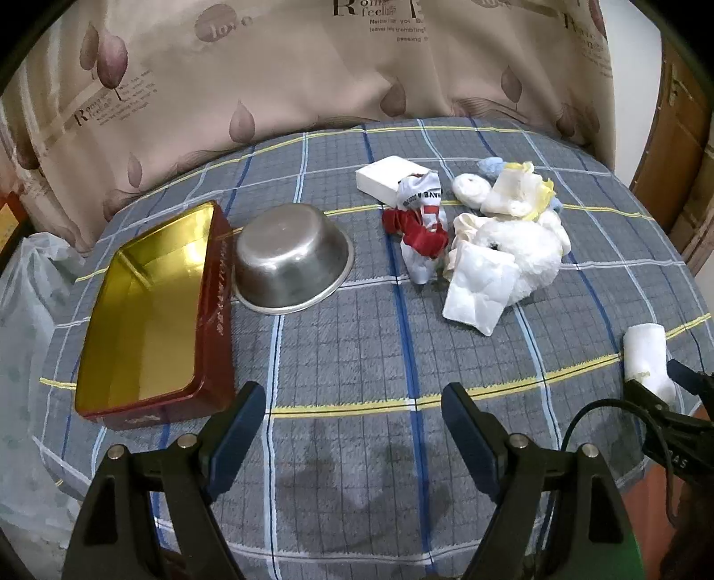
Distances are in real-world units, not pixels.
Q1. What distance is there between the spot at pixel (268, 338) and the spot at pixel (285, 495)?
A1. 12.7 centimetres

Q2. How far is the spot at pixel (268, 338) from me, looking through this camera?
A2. 22.3 centimetres

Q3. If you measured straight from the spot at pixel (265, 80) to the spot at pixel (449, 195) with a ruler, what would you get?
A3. 38.4 centimetres

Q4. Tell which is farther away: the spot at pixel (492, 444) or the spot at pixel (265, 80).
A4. the spot at pixel (265, 80)

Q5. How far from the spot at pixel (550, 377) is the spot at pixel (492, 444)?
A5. 15.1 centimetres

